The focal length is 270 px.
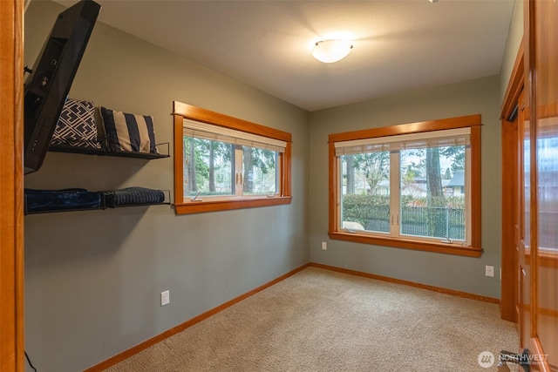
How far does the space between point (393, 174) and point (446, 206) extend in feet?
2.40

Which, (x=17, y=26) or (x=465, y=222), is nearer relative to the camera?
(x=17, y=26)

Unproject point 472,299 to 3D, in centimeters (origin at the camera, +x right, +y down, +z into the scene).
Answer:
(217, 127, 305)

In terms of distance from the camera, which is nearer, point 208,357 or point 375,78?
point 208,357

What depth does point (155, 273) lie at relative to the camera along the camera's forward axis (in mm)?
2275

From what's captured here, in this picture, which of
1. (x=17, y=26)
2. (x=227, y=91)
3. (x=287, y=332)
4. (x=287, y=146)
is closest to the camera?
(x=17, y=26)

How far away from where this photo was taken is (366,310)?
2801 millimetres

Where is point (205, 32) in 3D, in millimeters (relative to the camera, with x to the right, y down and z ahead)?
(-569, -1186, 2098)

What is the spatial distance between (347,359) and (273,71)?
2668 millimetres

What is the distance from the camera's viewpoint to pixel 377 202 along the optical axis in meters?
3.80

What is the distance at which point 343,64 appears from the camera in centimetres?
265

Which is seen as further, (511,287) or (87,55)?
(511,287)

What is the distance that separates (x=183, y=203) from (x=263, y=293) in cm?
155

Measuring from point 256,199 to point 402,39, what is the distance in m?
2.16

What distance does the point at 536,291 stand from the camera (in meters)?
0.63

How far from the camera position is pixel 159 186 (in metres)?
2.30

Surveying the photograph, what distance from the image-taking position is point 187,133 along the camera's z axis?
2578mm

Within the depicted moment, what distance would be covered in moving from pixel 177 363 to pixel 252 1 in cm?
258

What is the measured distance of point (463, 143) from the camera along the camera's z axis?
311 centimetres

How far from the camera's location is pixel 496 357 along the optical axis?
2.02m

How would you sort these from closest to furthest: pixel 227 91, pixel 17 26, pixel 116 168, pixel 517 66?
pixel 17 26 → pixel 517 66 → pixel 116 168 → pixel 227 91

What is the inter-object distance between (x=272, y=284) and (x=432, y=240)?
209cm

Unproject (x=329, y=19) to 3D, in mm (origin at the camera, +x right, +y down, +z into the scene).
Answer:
(356, -1184, 1931)
